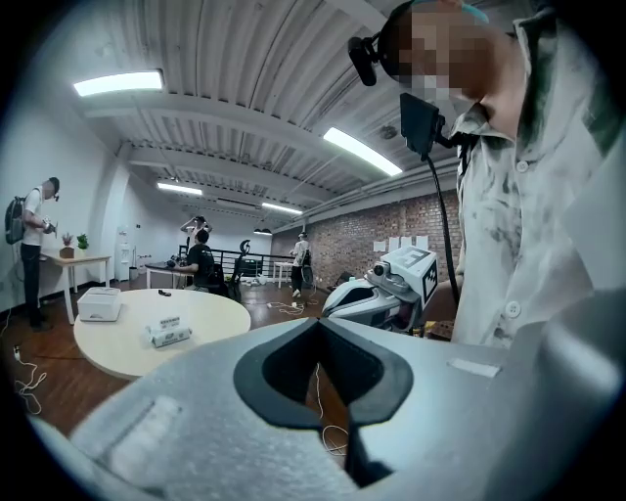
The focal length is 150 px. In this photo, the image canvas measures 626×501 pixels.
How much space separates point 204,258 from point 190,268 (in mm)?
217

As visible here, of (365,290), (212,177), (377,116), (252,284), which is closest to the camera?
(365,290)

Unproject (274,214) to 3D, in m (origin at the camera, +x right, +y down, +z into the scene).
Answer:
(-1.550, -1.275, 5.546)

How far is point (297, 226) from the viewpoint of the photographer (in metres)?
5.797

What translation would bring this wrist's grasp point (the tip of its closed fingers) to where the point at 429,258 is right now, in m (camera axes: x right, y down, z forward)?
(0.167, -0.036, 0.080)

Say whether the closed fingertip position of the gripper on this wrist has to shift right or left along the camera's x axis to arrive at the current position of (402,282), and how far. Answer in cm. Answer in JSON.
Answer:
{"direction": "right", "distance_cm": 12.2}

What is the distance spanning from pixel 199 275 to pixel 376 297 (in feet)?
6.505

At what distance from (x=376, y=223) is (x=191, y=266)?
336.1cm

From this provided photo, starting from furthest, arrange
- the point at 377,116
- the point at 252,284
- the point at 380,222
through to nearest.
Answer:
the point at 252,284
the point at 380,222
the point at 377,116

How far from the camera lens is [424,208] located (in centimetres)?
217.8

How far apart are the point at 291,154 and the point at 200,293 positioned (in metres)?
2.664

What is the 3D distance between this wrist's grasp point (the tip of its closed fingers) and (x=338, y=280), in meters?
3.872

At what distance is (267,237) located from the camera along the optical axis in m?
6.151

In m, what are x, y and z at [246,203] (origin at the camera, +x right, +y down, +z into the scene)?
(-2.338, -1.549, 4.752)

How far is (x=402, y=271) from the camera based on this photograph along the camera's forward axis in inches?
7.85

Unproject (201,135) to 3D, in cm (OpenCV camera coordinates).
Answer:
(-196.1, -196.1, 182.3)

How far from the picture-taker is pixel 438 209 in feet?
6.407

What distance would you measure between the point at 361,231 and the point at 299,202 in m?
2.693

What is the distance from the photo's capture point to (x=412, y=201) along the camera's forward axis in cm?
237.3

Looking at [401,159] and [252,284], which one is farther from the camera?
[252,284]

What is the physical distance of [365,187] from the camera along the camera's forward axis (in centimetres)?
275.1

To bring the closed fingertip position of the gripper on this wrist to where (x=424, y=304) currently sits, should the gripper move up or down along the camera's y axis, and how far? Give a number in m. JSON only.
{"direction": "down", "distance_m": 0.033}

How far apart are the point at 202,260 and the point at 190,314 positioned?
43.74 inches

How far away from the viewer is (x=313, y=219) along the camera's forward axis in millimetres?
5545

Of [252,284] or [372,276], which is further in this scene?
[252,284]

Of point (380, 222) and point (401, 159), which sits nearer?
point (401, 159)

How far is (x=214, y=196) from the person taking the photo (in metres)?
4.155
